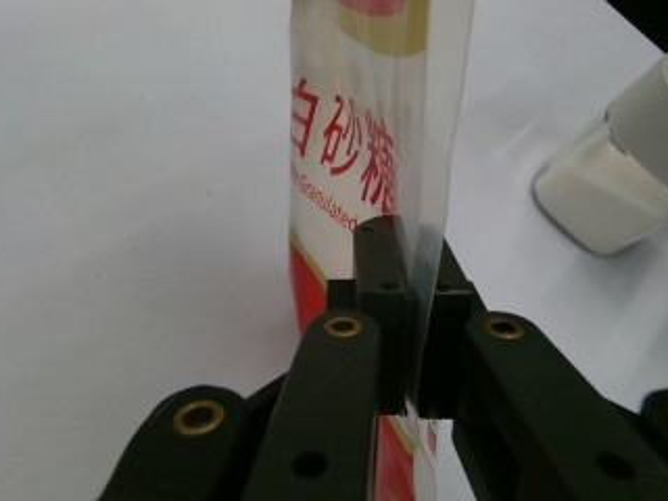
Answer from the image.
What's the z-distance of point column 147, row 120 from the camera? (Unit: cm)

23.2 centimeters

What's the z-distance of point column 216, row 109 from the camera? (Unit: cm)

24.9 centimeters

What's the z-distance of point column 216, row 193 from the camera? (Unit: cm)

22.5 centimeters

What's the z-distance of point column 301, row 157 from the camera? (Unit: cm)

15.0 centimeters

What's the z-distance of point column 510, row 44 from the camera? (Unit: cm)

37.9 centimeters

What's the z-distance of point column 387, row 236 from the camera? (Unit: cm)

10.6 centimeters

